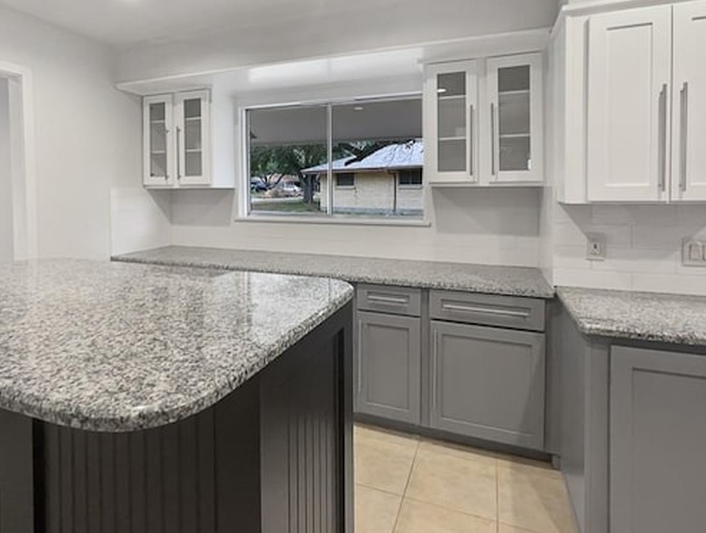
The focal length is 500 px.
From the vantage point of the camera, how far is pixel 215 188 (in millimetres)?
3902

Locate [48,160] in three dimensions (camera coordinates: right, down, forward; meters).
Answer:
(-1.93, -0.67, 3.03)

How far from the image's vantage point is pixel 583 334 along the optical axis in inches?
71.5

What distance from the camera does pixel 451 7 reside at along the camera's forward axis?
9.05 feet

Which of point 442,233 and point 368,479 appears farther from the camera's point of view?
point 442,233

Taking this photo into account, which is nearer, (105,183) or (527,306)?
(527,306)

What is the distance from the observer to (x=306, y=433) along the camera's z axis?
124 centimetres

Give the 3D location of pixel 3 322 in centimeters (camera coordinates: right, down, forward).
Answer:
(-84, 13, 114)

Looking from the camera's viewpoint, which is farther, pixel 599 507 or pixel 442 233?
pixel 442 233

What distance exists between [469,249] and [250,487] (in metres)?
2.56

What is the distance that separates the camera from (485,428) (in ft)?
8.61

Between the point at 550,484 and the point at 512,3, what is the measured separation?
239cm

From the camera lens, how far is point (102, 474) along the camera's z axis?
1.04 m

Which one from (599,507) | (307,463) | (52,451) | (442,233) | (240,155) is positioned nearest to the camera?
(52,451)

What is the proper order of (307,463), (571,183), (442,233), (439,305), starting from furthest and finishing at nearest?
(442,233) > (439,305) > (571,183) > (307,463)

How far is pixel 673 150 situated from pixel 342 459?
5.73 feet

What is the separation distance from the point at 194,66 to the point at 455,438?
113 inches

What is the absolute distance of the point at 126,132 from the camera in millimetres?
3668

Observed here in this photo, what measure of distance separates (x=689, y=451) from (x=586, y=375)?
365mm

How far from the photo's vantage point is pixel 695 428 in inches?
65.9

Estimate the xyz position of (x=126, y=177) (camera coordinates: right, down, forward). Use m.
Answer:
(-1.72, -0.67, 3.69)

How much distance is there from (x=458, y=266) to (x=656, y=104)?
4.50 feet

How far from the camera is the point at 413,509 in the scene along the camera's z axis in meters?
2.19
